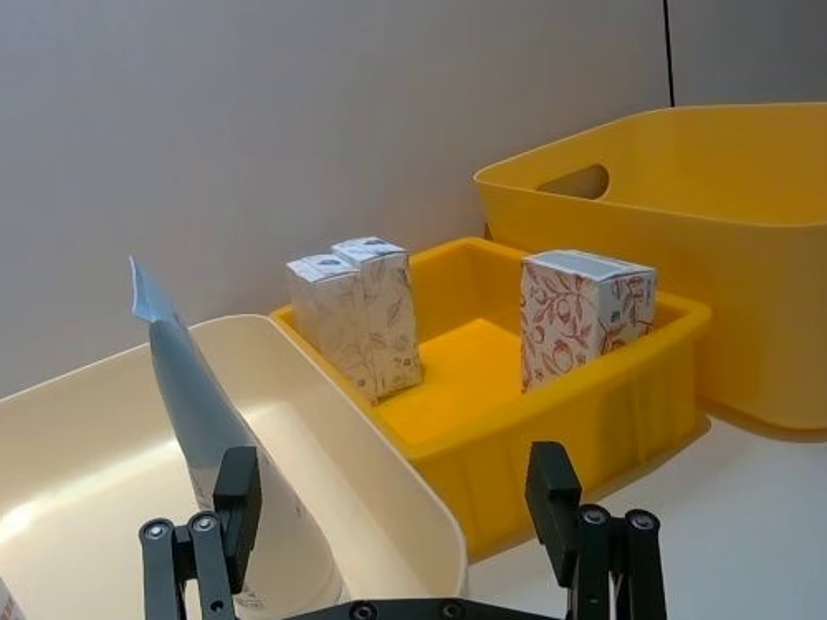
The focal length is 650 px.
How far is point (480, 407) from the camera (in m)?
0.424
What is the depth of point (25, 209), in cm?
41.1
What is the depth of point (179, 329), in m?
0.210
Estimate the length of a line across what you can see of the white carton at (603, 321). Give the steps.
Real span ≈ 7.0 cm
Edge pixels: (521, 321), (652, 321)
Span in pixels = 652 - 521 = 131 px
